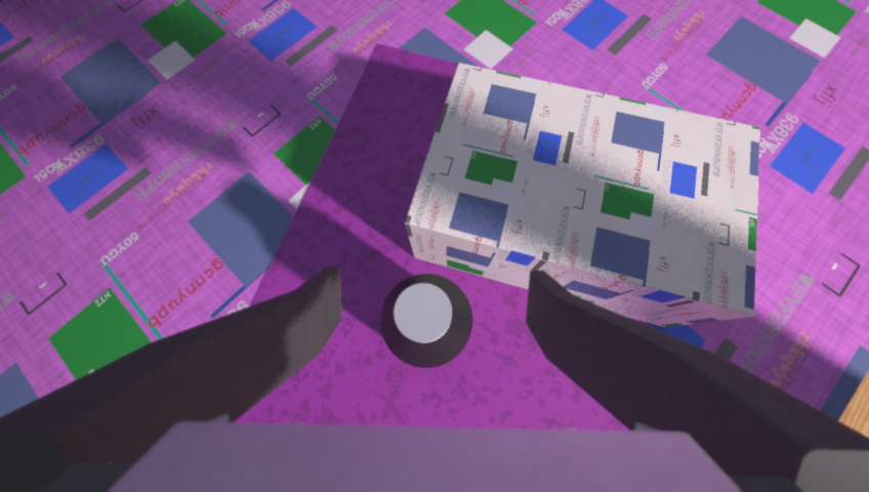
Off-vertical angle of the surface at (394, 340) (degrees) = 32
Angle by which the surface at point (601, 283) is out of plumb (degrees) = 0
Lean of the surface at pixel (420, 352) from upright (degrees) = 32
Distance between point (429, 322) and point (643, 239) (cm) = 15.0
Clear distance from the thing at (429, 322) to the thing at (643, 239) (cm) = 2.7
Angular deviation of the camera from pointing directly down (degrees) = 17
